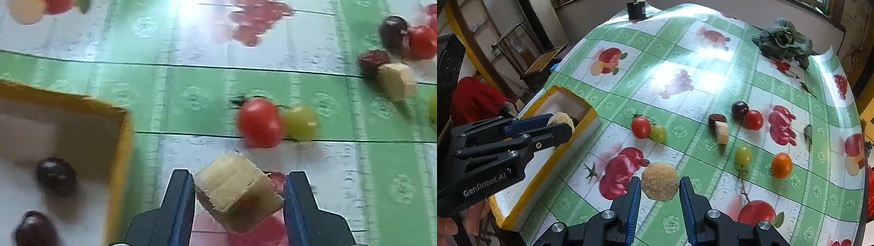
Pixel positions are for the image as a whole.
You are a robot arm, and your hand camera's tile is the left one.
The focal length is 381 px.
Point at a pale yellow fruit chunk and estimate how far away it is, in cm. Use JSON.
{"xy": [237, 201], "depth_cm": 11.3}
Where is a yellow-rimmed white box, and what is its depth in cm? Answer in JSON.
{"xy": [122, 166], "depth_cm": 20.2}
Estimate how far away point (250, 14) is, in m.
0.329
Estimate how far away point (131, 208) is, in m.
0.229
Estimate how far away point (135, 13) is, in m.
0.316
